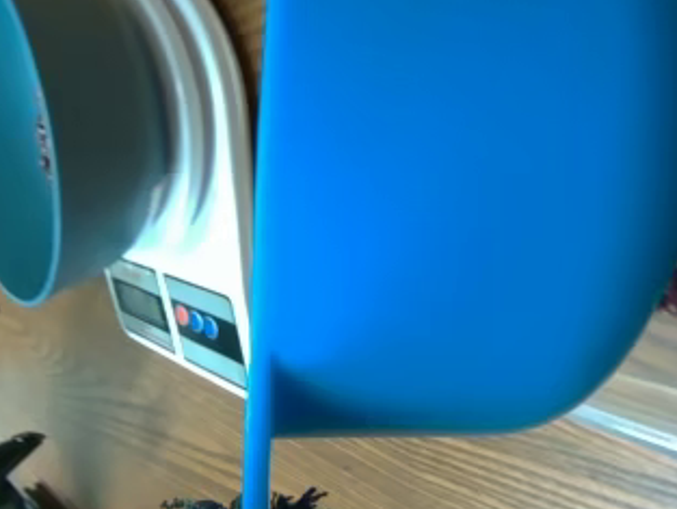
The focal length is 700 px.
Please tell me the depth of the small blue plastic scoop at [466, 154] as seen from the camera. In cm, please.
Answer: about 8.8 cm
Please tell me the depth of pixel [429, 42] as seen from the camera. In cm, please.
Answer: about 8.7 cm
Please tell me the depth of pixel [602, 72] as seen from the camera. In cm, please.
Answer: about 9.0 cm
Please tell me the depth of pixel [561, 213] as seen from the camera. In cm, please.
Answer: about 9.1 cm
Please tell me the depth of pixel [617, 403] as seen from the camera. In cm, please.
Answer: about 22.9 cm
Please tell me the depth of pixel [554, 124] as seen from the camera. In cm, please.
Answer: about 9.0 cm
